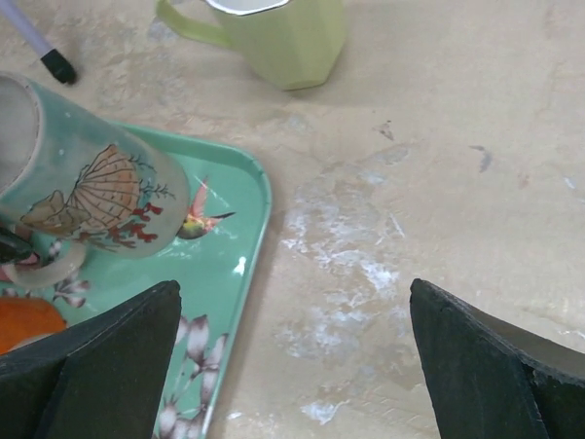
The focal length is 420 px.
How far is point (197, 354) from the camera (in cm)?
31.5
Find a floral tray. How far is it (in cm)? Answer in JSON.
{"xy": [240, 234], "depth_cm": 32.1}
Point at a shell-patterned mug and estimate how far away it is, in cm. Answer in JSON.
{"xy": [85, 200], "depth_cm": 24.0}
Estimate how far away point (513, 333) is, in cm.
9.7
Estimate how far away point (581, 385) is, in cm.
6.2
